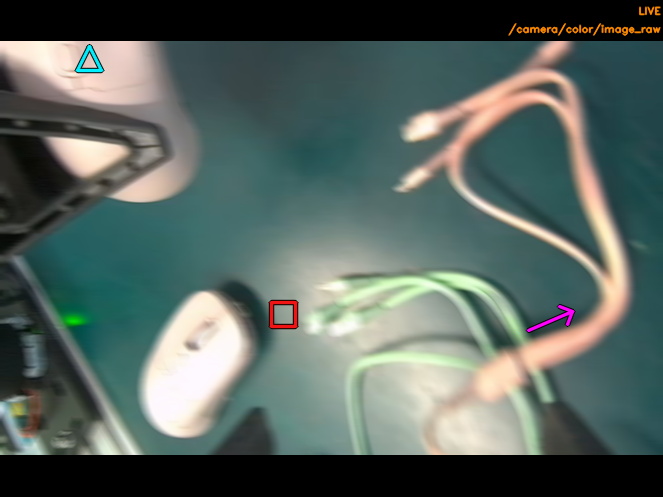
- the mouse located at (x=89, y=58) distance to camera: 16.7 centimeters
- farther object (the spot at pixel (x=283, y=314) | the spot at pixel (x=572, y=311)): the spot at pixel (x=283, y=314)
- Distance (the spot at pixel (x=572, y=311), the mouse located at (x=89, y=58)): 24.0 centimeters
